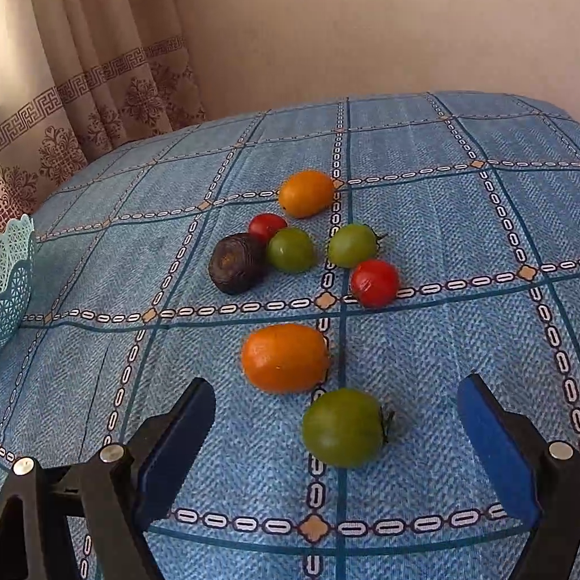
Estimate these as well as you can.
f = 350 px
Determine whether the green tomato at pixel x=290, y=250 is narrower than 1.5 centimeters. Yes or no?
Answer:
No.
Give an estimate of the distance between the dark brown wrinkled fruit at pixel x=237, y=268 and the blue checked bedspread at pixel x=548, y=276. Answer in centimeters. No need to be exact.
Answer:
It comes to 19 centimeters.
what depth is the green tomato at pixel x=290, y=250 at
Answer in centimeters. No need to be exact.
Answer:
Maybe 22 centimeters.
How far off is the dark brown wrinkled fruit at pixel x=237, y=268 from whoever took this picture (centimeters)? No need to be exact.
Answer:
That's 21 centimeters.
